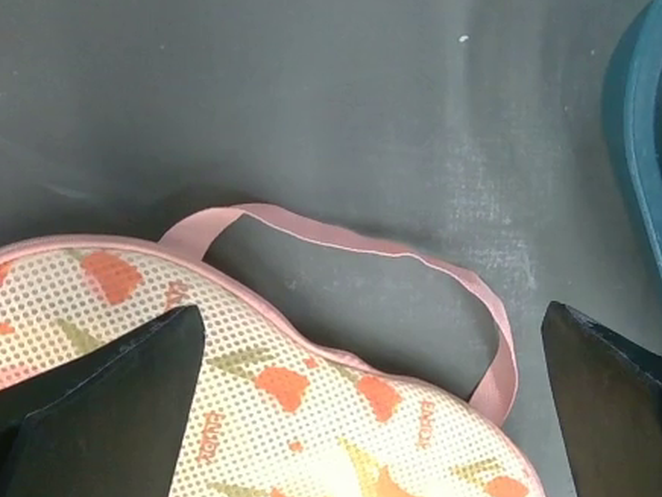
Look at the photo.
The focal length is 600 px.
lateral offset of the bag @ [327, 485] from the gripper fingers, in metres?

Probably 0.018 m to the left.

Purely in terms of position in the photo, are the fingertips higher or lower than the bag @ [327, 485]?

The fingertips are higher in the photo.

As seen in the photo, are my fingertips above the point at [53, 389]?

Yes.

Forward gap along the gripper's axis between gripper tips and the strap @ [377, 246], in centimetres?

9.9 cm from the fingertips.

